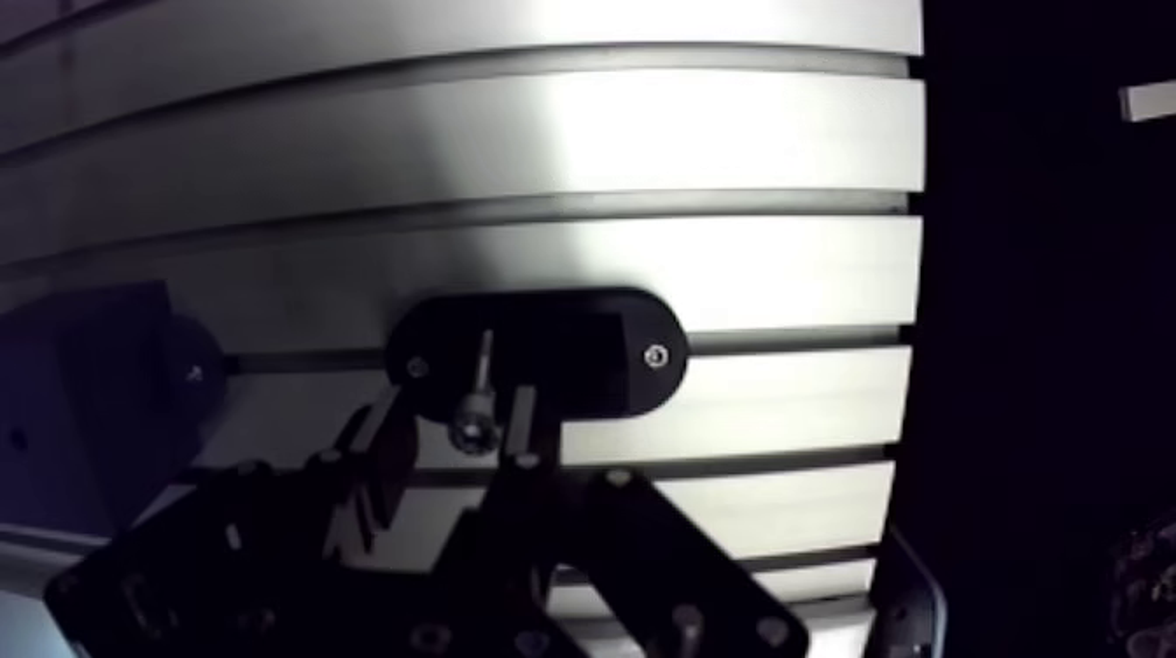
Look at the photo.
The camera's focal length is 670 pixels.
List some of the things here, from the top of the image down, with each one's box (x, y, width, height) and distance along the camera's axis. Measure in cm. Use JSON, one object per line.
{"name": "black oval plate", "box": [385, 289, 305, 133], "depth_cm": 21.8}
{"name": "metal bolt", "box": [450, 331, 50, 124], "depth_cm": 18.4}
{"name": "metal bolt", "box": [644, 343, 26, 26], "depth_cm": 22.3}

